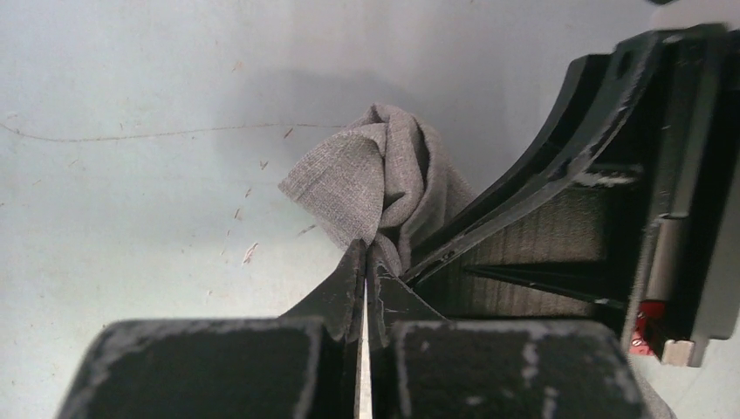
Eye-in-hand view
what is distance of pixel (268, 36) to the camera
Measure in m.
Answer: 0.175m
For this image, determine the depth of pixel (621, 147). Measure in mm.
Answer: 109mm
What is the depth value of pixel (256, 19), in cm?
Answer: 17.3cm
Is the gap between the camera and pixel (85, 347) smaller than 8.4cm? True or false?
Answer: false
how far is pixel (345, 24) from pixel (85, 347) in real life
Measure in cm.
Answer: 19.6cm
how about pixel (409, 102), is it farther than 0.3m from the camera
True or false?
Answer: false
